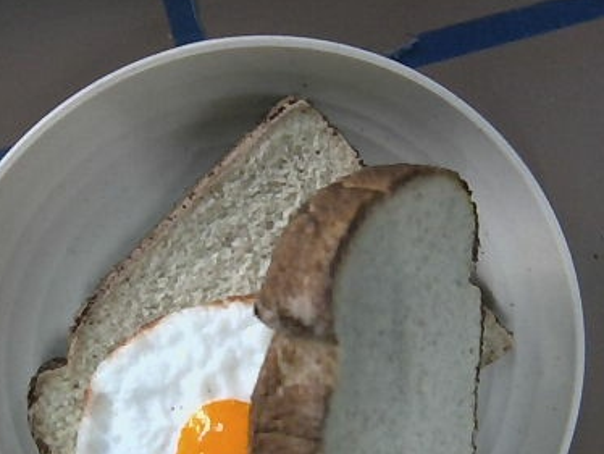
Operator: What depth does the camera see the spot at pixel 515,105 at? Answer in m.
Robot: 0.257
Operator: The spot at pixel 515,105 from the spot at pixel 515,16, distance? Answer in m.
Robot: 0.028
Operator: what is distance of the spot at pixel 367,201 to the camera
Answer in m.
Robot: 0.157
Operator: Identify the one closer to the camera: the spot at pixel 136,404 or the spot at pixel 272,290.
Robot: spot at pixel 272,290
